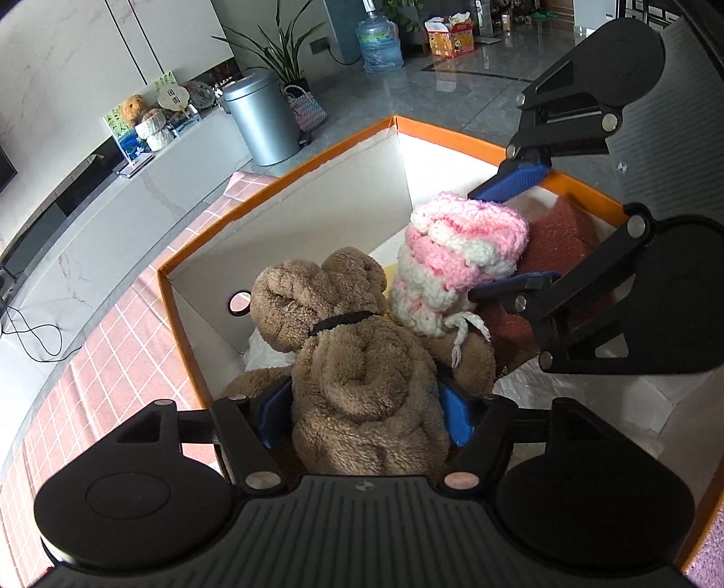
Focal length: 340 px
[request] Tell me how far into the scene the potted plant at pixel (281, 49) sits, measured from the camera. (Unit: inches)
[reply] About 53.3 in.
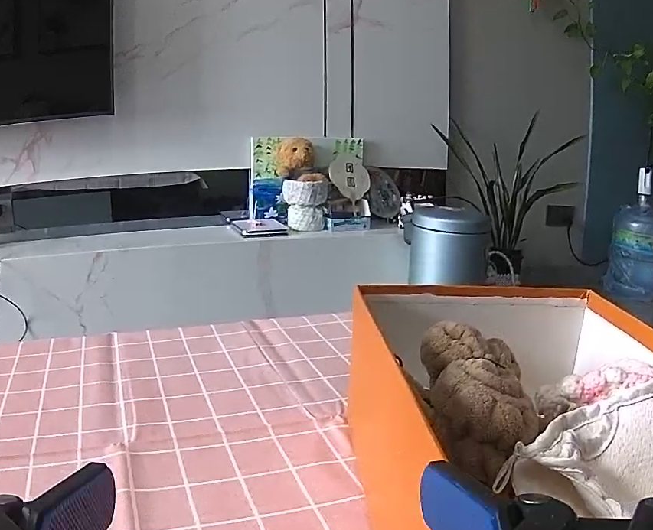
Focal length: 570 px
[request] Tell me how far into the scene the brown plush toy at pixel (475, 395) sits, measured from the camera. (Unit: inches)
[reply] About 11.2 in.
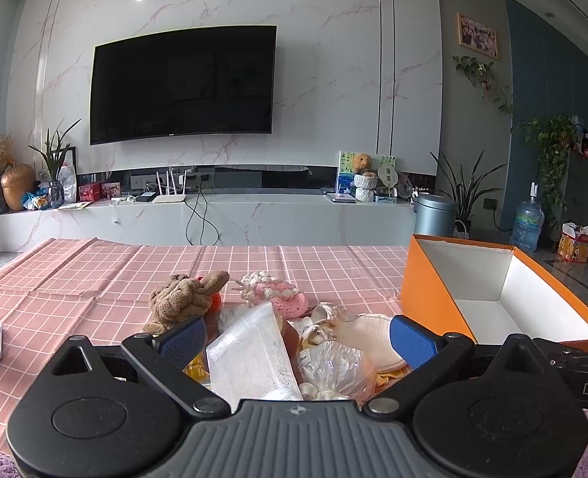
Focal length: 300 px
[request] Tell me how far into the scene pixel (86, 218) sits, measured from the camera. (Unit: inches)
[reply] About 61.1 in.
